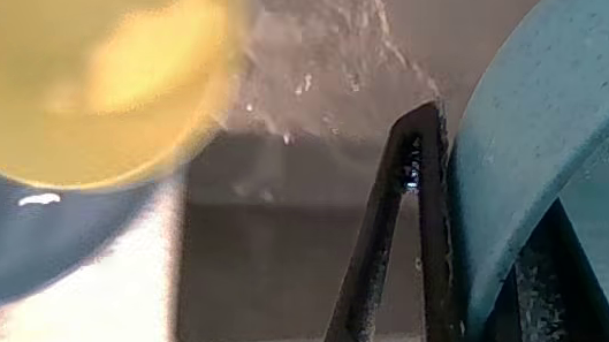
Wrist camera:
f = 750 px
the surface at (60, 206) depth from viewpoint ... 31.5cm
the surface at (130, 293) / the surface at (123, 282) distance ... 0.6cm
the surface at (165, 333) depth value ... 35.5cm
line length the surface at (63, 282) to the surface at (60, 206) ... 4.1cm
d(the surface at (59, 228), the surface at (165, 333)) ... 7.4cm
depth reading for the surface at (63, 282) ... 33.6cm
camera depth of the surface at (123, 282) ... 34.4cm
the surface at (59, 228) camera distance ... 31.5cm
